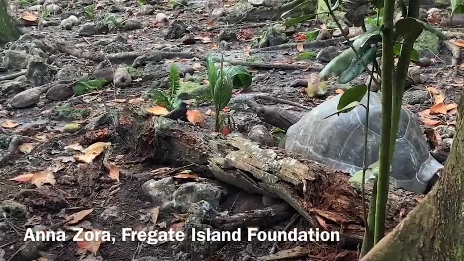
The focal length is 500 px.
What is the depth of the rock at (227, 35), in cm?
621.5
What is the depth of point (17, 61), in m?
5.414
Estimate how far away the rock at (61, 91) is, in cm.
447.7
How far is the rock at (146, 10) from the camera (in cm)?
808.6
